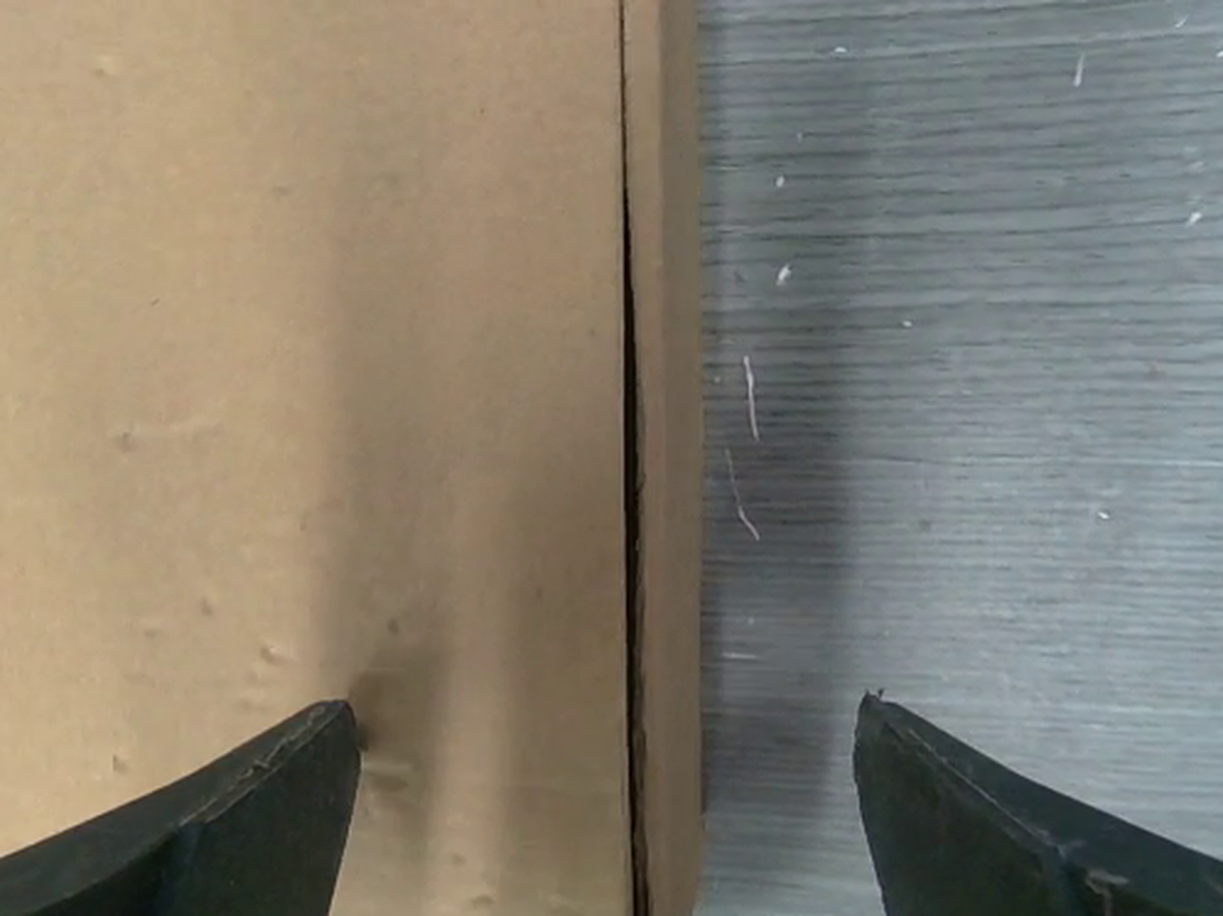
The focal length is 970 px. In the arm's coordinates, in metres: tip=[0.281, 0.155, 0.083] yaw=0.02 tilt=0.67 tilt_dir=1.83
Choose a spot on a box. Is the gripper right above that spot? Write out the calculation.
Box: pixel (232, 394)
Going straight down, the gripper lands at: (599, 710)
Offset right in the picture ≈ -0.061 m
Offset up in the picture ≈ 0.049 m
Picture right, in the arm's axes = (cos(yaw), sin(yaw)) = (cos(0.02), sin(0.02)) = (1.000, 0.020)
Picture up, in the arm's axes = (-sin(yaw), cos(yaw)) = (-0.020, 1.000)
Move = offset right × picture right + offset up × picture up = -0.061 × (1.000, 0.020) + 0.049 × (-0.020, 1.000) = (-0.062, 0.048) m
Target = tip + move = (0.281, 0.155) + (-0.062, 0.048) = (0.219, 0.203) m
Length of the move = √((-0.062)² + 0.048²) = 0.078 m
Lined up (within 0.02 m)? 0.078 ≥ 0.02, so no
